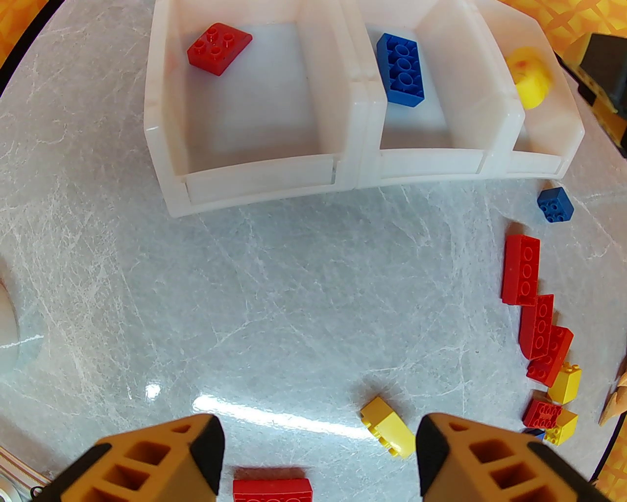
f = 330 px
Comparing the blue lego seen at (397, 55) with the yellow lego seen at (382, 420), the object farther away from the gripper's fingertips is the blue lego.
To place the red lego seen at (218, 46) at the yellow lego seen at (382, 420), the robot would have to move it horizontally to the right in the image.
